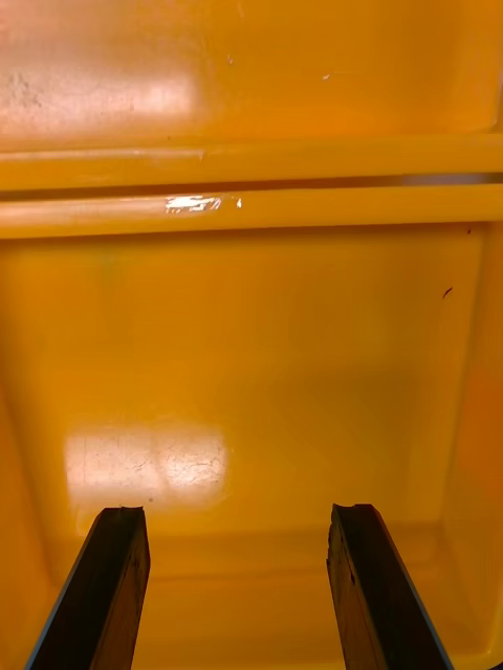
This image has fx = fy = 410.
[request] If I'm looking through this camera, how far away is the spot at x=303, y=274?
A) 12.8 centimetres B) 24.3 centimetres
[reply] B)
[request] Is the spot at x=252, y=637 more remote from the camera than the spot at x=417, y=141?
A) No B) Yes
[reply] B)
[request] i need the depth for the spot at x=183, y=318
A) 79.8 centimetres B) 44.6 centimetres C) 13.9 centimetres D) 24.9 centimetres
[reply] D)
[request] I'd like to know the distance between the spot at x=252, y=637 and the spot at x=307, y=192.
A) 29.5 centimetres B) 17.6 centimetres
[reply] A)
